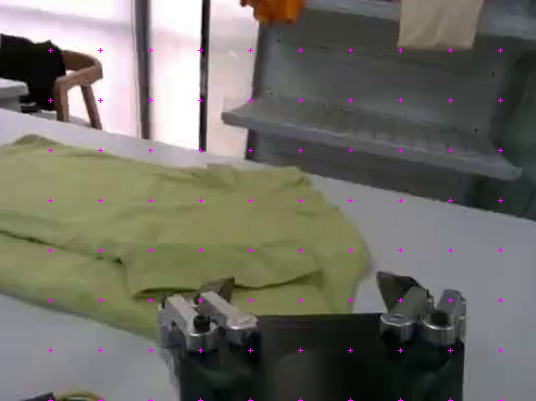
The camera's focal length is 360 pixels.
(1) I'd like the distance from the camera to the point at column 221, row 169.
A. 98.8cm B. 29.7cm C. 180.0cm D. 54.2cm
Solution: D
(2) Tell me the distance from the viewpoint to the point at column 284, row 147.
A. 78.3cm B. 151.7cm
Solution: B
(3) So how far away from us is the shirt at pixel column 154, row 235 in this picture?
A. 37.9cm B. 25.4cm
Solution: A
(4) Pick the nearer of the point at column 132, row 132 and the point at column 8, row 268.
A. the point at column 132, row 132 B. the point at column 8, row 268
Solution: B
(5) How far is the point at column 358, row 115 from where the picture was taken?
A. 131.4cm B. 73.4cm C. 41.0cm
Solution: A
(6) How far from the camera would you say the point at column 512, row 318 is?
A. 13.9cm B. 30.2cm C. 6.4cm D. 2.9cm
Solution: B
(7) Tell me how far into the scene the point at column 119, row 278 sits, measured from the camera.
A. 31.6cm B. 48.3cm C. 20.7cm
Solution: A
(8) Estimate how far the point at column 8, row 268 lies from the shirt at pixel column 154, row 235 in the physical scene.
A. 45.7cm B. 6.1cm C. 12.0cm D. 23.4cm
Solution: C
